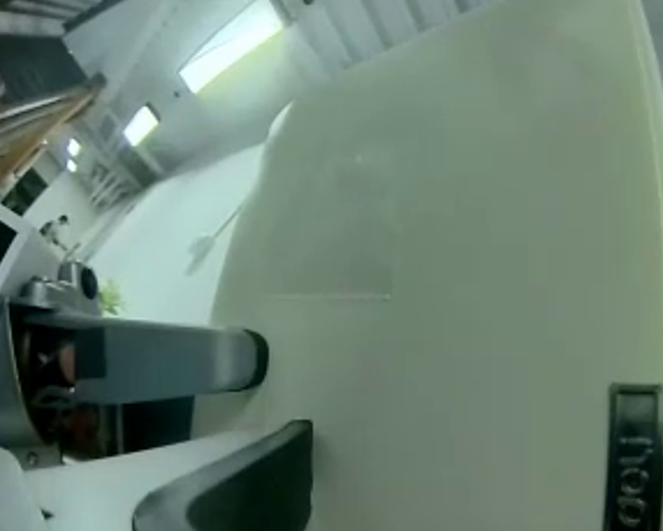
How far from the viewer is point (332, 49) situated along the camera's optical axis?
169.6 centimetres

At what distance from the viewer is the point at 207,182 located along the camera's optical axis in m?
2.070

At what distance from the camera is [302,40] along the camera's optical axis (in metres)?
1.754

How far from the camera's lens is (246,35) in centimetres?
154.5

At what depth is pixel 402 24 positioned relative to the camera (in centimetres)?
136.8

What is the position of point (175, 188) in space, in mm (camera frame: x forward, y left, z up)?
(2665, 1151, 525)

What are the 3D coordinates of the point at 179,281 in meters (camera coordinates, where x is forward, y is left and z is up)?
(1.276, 0.520, -0.056)

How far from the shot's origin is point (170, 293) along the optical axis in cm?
126.3

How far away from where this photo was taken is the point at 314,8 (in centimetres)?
156.9

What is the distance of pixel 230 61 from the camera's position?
1.747m

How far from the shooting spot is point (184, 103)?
2.931 metres
